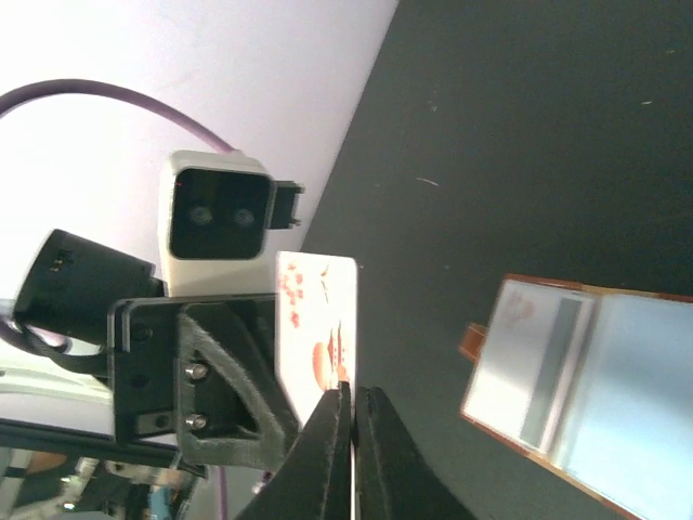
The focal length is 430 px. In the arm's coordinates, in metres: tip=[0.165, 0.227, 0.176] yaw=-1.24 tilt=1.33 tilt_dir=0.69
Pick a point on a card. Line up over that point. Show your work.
Card: at (316, 284)
Going straight down, the gripper lands at: (354, 408)
Gap right in the image ~ -0.013 m
Gap up in the image ~ 0.040 m
Image right, in the arm's axes = (cos(yaw), sin(yaw)) = (cos(-1.24), sin(-1.24)) = (0.325, -0.946)
Image up, in the arm's axes = (-sin(yaw), cos(yaw)) = (0.946, 0.325)
Move = gap right * image right + gap up * image up = -0.013 * (0.325, -0.946) + 0.040 * (0.946, 0.325) = (0.034, 0.025) m
Target = tip + move = (0.165, 0.227) + (0.034, 0.025) = (0.199, 0.252) m
Distance to move = sqrt(0.034**2 + 0.025**2) = 0.042 m
Lined up before moving (within 0.02 m)? 0.042 >= 0.02, so no
